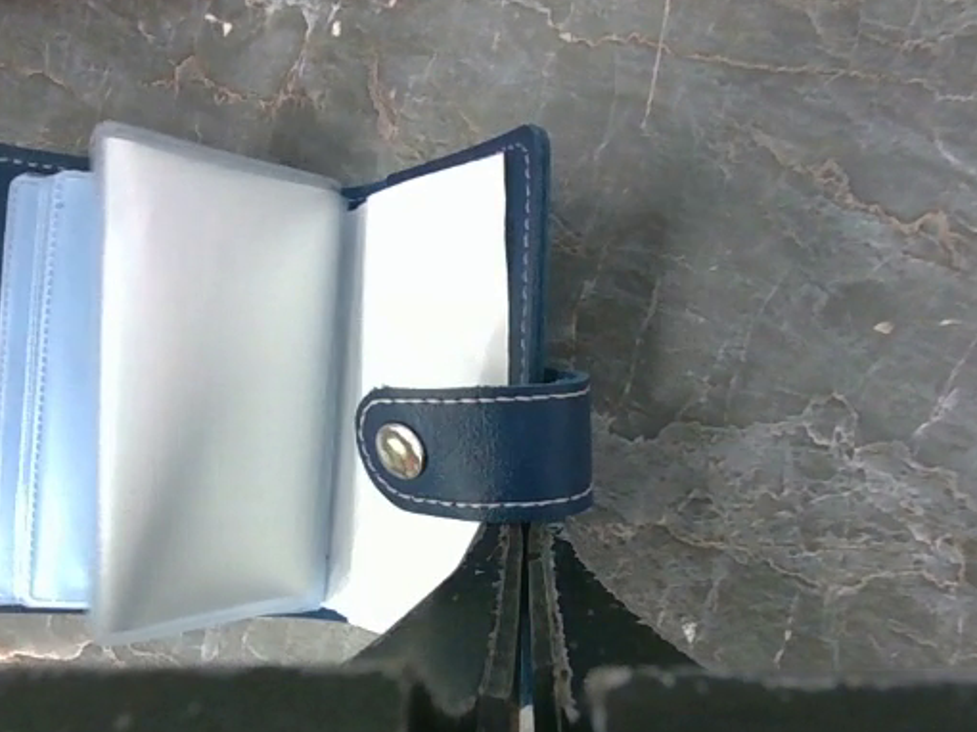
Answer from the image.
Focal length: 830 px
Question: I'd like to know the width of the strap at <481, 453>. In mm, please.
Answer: 21 mm

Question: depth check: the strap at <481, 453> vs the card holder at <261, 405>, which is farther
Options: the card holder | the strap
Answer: the card holder

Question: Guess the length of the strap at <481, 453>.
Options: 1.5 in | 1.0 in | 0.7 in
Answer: 1.5 in

